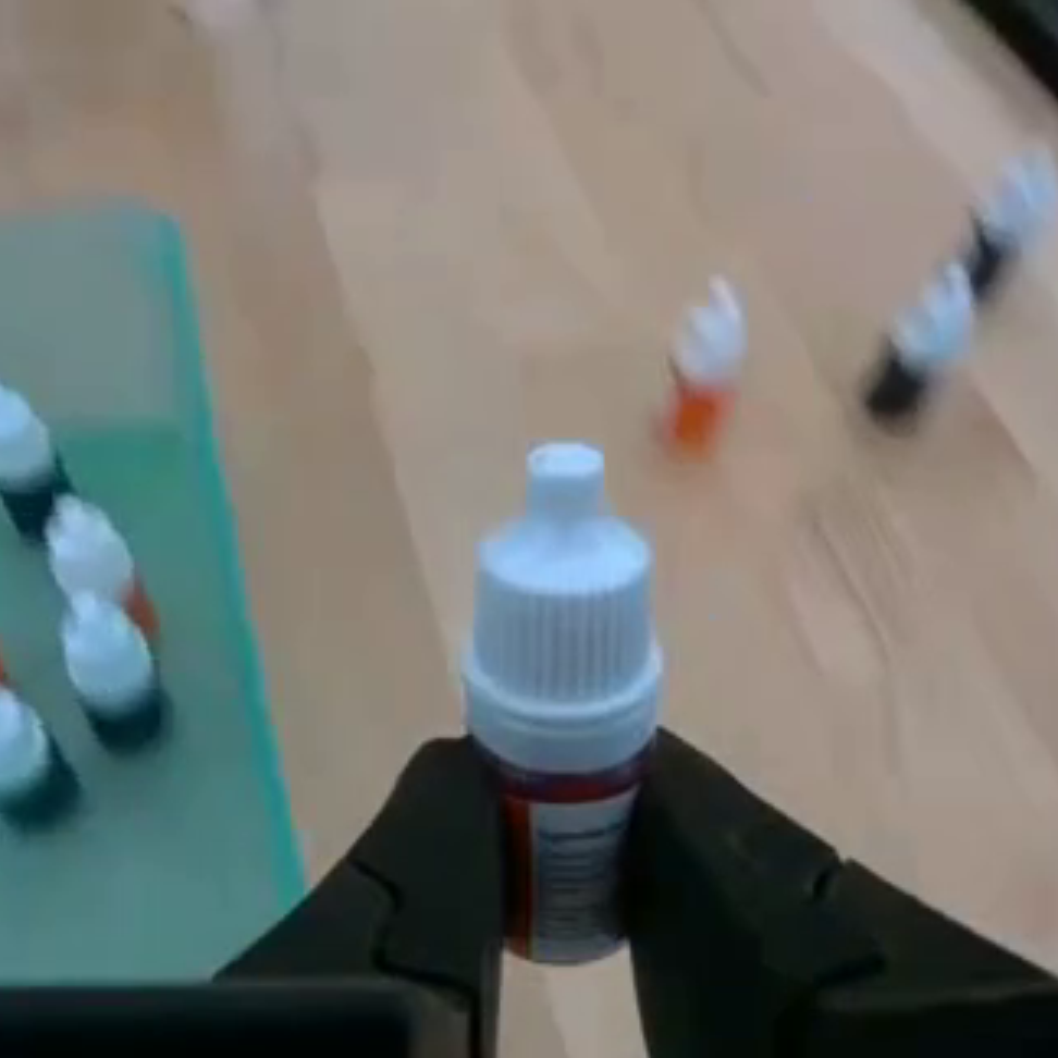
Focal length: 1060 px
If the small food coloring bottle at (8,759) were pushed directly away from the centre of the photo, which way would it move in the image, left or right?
left
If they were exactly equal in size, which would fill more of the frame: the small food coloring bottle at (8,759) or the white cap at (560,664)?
the white cap
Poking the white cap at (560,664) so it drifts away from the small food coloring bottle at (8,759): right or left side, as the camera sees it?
left
